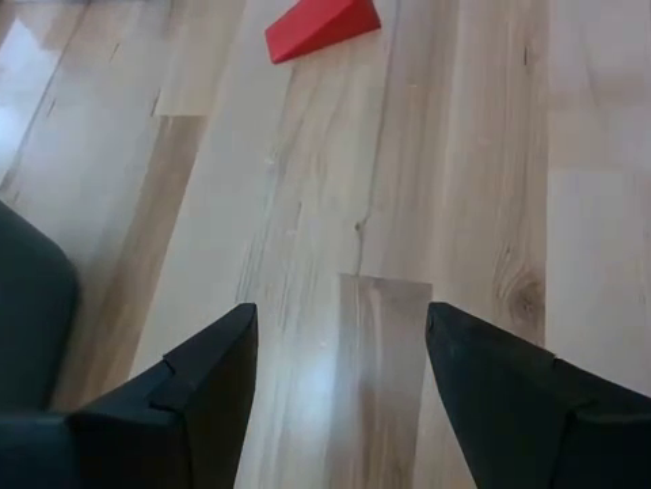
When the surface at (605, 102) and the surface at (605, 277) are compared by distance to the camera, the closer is the surface at (605, 277).
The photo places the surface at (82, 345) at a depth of 207 millimeters.
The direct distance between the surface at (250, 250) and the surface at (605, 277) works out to 150 millimeters.
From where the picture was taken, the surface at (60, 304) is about 207 millimeters away.
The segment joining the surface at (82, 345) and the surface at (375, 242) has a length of 151 millimeters.
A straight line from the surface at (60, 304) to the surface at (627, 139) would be 272 millimeters long.
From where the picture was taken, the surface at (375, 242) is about 201 millimeters away.
